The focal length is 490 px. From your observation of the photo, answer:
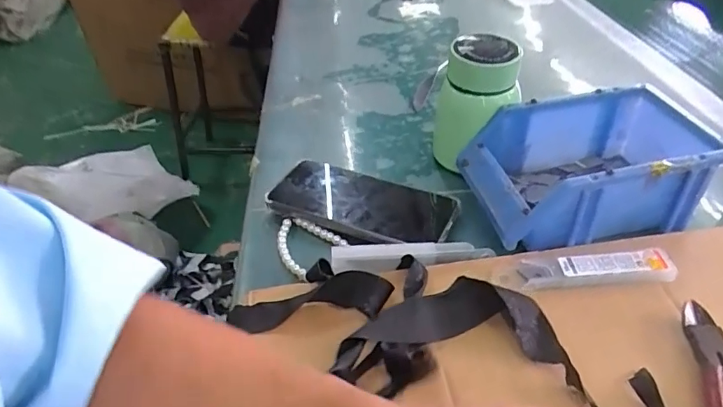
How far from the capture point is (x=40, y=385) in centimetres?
20.4

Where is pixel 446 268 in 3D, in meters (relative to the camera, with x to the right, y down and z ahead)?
(0.066, 0.051, 0.380)

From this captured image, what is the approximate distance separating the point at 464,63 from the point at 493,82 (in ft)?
0.10

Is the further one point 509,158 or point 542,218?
point 509,158

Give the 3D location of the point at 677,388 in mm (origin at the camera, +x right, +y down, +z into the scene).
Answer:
(187, 109, 290)

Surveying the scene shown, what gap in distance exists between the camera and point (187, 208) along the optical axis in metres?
1.62

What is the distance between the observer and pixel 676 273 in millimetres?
352

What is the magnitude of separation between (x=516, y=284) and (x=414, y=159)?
7.95 inches

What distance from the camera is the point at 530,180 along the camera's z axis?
0.48 meters

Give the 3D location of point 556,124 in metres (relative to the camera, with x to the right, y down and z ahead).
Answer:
(0.182, -0.073, 0.457)

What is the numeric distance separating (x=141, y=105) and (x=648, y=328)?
8.432 feet

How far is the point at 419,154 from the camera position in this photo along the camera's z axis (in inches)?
20.72

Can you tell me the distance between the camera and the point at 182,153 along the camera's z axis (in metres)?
1.92

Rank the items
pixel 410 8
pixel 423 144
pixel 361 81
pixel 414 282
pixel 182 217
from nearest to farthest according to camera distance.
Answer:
pixel 414 282 < pixel 423 144 < pixel 361 81 < pixel 410 8 < pixel 182 217

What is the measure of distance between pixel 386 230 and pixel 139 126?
212.5 cm

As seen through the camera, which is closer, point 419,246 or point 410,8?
point 419,246

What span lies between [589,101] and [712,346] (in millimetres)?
234

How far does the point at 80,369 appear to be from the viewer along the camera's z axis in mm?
209

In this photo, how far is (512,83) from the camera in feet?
1.46

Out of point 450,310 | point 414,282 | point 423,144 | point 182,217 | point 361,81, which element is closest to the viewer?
point 450,310

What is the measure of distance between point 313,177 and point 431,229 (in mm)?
127

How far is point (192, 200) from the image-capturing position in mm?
1617

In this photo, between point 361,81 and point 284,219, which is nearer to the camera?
point 284,219
